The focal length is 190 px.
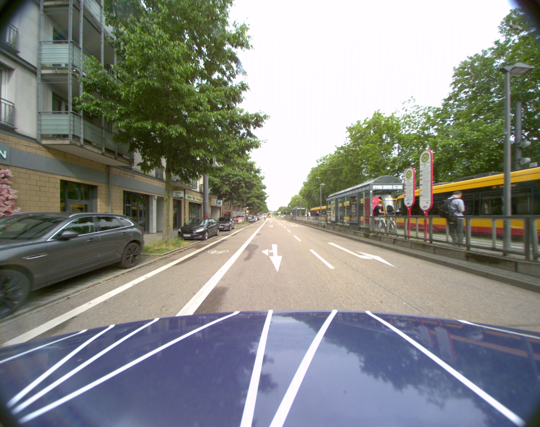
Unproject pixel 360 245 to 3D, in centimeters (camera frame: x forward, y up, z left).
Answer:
(972, -155, -456)

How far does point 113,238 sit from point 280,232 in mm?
14562

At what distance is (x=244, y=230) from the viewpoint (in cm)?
2139

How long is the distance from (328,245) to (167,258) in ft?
25.5

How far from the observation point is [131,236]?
5.70 meters

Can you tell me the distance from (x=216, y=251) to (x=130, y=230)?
4.09 meters

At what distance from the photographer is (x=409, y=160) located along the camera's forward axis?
3100 centimetres

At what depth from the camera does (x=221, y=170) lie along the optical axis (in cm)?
1159

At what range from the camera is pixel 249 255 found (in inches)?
319

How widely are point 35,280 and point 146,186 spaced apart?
466 inches

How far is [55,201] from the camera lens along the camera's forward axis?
789cm

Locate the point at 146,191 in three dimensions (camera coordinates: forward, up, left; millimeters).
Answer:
(13629, 1754, 8952)

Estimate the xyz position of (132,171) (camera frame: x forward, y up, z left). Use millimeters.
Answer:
(12513, 2900, 9128)

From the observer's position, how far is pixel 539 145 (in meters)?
16.8

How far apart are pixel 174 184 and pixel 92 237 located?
13.1m

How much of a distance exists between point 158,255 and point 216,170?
5943mm

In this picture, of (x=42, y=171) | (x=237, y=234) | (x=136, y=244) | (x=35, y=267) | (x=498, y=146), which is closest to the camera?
(x=35, y=267)

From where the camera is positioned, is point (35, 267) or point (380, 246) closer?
point (35, 267)

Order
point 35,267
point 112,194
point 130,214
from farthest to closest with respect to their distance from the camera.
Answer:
point 130,214 → point 112,194 → point 35,267

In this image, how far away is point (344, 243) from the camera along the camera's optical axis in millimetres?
10660

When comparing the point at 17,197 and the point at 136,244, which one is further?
the point at 17,197

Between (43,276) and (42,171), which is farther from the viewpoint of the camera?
(42,171)

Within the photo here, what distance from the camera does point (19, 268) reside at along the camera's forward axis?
3082mm
